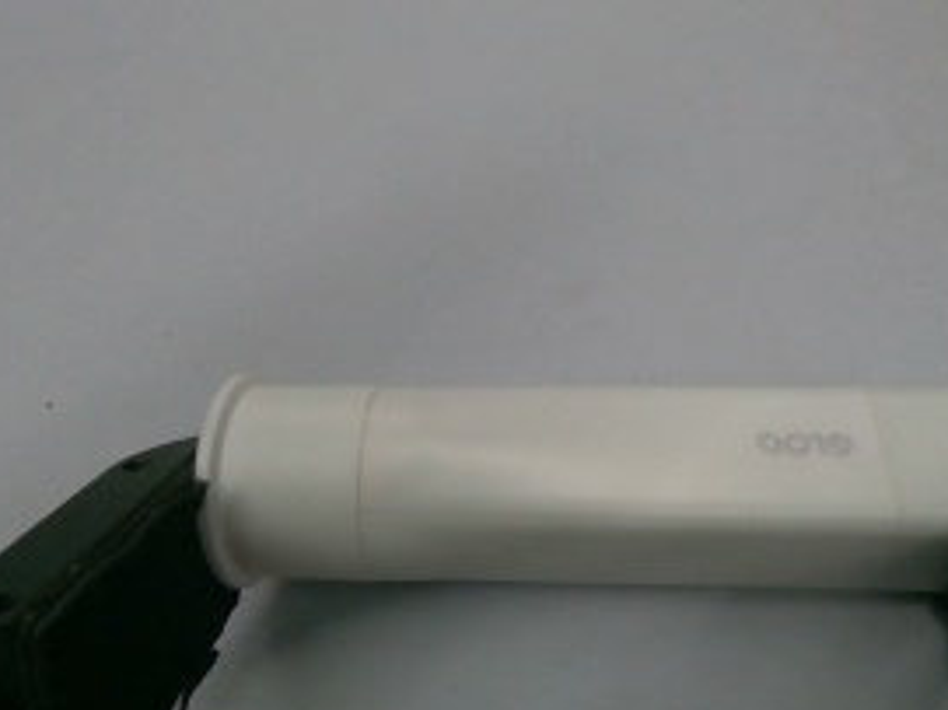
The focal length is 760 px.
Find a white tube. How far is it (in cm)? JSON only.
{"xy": [687, 487], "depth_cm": 7.5}
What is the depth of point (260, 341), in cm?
12.3
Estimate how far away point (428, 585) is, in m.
0.103
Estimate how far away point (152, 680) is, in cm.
7.1
